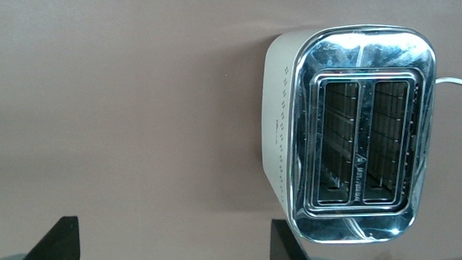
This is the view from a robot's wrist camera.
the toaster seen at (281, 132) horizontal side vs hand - right
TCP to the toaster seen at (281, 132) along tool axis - 8.6 in
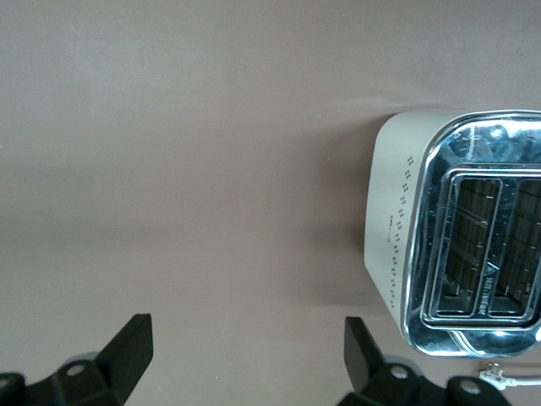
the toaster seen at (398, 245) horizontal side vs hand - right
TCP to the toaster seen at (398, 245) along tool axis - 6.7 in
